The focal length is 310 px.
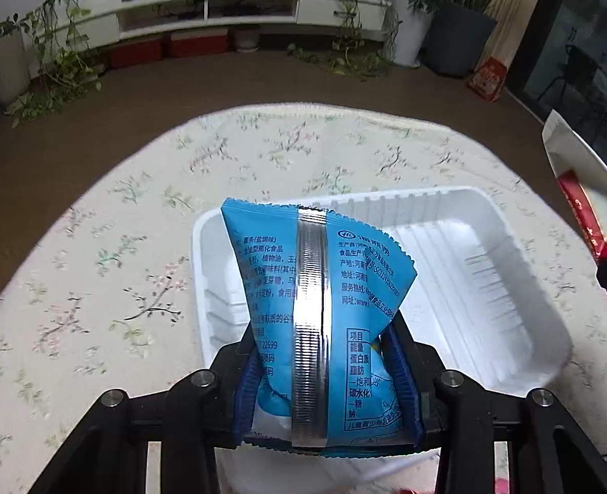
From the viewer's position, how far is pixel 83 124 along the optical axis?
43.67 inches

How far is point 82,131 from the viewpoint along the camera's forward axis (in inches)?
42.57

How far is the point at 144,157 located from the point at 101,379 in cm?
23.6

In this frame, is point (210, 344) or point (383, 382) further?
point (210, 344)

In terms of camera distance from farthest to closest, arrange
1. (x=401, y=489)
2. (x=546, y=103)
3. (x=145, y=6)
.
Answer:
(x=546, y=103) > (x=145, y=6) > (x=401, y=489)

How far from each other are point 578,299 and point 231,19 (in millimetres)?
1837

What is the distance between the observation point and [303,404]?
0.074 metres

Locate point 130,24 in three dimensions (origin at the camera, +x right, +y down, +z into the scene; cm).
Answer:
(-103.2, -125.6, 127.6)

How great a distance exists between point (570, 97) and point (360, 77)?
1.668m

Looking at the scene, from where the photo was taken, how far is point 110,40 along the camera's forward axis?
1204mm

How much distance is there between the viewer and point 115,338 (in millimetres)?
202

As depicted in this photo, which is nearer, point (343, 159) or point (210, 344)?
point (210, 344)

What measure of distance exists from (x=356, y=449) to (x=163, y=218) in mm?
256

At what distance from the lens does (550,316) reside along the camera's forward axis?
8.37 inches

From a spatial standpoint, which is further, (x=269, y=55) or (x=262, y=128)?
(x=269, y=55)

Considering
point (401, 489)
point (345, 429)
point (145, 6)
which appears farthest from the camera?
point (145, 6)

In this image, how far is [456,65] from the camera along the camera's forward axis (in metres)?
1.628

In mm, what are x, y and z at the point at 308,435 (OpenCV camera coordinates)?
(1, 49, 72)

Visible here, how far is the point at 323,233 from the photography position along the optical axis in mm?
93

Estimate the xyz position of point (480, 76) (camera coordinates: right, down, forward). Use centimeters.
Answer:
(115.2, -112.8, 161.7)

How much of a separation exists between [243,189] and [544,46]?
2638 mm

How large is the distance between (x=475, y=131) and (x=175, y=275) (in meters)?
1.633

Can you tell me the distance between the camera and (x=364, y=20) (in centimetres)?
148.4
